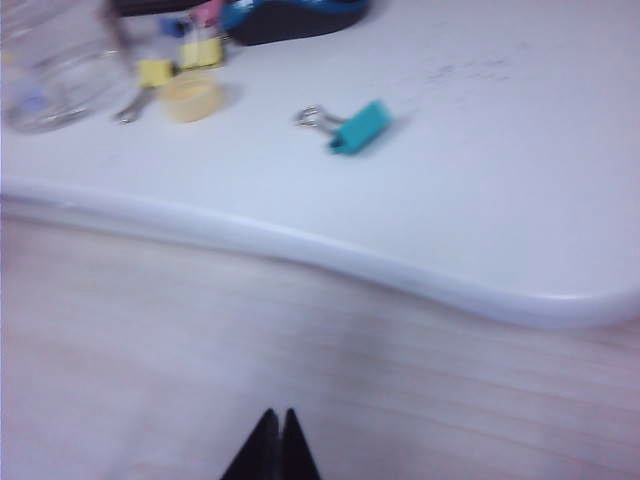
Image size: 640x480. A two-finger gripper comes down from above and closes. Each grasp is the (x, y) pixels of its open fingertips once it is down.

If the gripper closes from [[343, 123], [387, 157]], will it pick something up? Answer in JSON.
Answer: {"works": true}

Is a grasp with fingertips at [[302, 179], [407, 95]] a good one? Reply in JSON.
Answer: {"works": true}

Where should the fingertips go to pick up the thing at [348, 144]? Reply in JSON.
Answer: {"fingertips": [[330, 112], [398, 175]]}

